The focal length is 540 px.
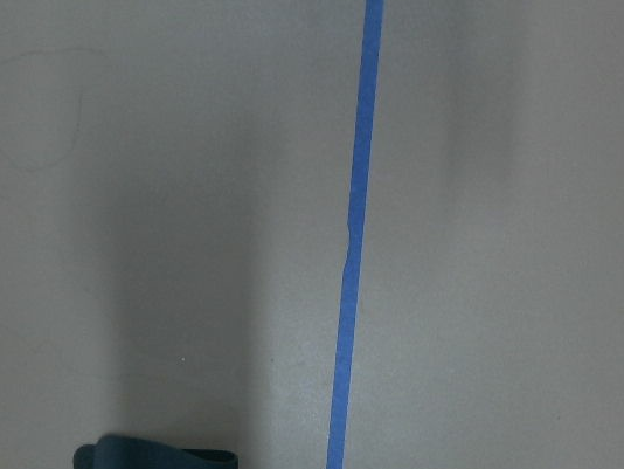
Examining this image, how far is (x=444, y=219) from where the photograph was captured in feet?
1.061

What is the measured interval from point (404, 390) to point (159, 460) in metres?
0.160

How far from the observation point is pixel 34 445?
1.140ft

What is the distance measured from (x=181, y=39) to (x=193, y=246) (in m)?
0.123

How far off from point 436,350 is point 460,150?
0.122 meters

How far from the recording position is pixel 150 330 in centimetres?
33.8

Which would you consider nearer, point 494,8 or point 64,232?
point 494,8

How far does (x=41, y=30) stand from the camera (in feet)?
1.057

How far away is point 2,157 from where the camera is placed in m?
0.330

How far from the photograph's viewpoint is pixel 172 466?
33.4 cm

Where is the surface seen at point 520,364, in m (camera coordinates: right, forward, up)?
(0.129, 0.330, -0.080)

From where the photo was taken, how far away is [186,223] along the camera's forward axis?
33.0cm

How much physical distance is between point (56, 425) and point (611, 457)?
0.353m

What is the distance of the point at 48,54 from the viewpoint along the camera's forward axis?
0.323 meters

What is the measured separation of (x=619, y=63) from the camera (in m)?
0.310

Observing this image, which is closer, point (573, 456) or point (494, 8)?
point (494, 8)

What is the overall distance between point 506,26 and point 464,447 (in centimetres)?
25.6

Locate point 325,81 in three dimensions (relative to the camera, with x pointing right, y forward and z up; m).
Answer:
(0.008, 0.318, 0.090)

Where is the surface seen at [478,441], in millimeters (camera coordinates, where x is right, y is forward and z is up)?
(105, 336, -130)

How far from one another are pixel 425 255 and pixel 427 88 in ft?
0.324
